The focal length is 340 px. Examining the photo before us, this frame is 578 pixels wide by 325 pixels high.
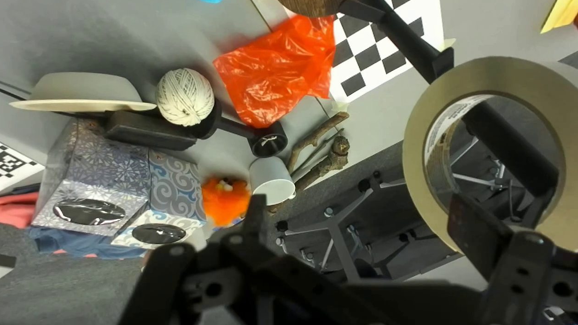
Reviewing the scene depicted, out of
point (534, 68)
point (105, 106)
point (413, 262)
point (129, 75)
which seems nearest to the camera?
point (534, 68)

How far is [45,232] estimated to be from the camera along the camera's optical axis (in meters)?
0.626

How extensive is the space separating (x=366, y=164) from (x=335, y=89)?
5.483ft

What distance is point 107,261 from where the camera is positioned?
2498mm

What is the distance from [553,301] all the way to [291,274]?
0.093 metres

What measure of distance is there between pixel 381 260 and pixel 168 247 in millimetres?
3460

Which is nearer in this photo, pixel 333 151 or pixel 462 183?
pixel 333 151

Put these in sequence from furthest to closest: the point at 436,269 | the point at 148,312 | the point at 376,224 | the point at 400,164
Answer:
the point at 376,224
the point at 400,164
the point at 436,269
the point at 148,312

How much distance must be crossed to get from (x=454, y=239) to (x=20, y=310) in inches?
141.63

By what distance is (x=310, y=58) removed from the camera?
20.82 inches

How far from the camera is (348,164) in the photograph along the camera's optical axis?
81.4 cm

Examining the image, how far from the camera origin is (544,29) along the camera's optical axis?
63.0 cm

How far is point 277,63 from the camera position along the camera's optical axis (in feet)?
1.679

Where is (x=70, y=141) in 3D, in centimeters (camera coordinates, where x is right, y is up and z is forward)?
(-30.5, 3.0, 47.5)

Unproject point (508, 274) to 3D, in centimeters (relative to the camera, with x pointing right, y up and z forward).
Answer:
(5.8, -3.0, 8.9)

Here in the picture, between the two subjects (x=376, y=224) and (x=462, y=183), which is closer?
(x=462, y=183)

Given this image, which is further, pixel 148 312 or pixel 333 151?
pixel 333 151

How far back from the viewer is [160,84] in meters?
0.476

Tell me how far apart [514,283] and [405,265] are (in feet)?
11.462

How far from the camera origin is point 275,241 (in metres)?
2.619

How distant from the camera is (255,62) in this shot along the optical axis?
1.633 feet

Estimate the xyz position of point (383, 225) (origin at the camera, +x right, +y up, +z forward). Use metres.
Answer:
(0.836, -0.556, 2.985)

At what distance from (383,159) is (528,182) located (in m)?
2.071
